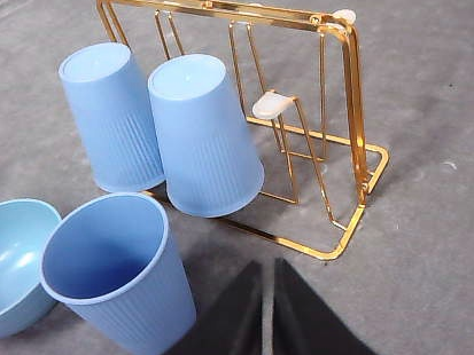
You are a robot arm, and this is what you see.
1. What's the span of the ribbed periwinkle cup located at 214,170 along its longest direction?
Roughly 126 mm at its longest.
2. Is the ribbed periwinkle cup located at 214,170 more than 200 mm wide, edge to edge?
No
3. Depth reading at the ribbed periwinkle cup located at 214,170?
381 mm or so.
